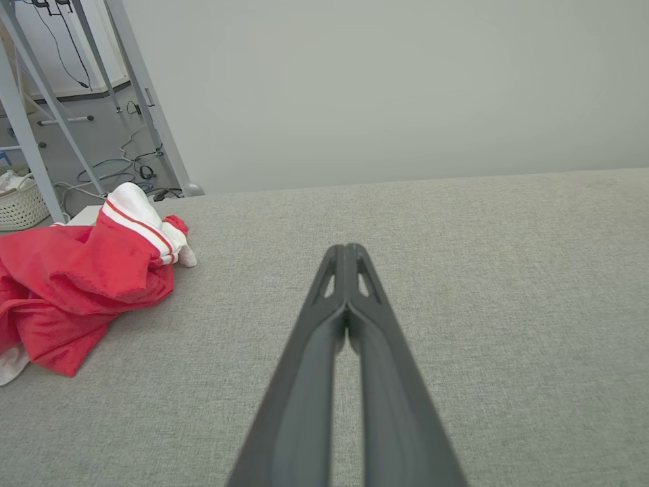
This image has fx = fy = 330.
more distant of pixel (512, 379) / pixel (36, 124): Pixel (36, 124)
more distant of pixel (73, 90) / pixel (614, 336): Pixel (73, 90)
more distant of pixel (308, 197) / pixel (186, 464): Pixel (308, 197)
pixel (509, 32) z-depth: 19.5 in
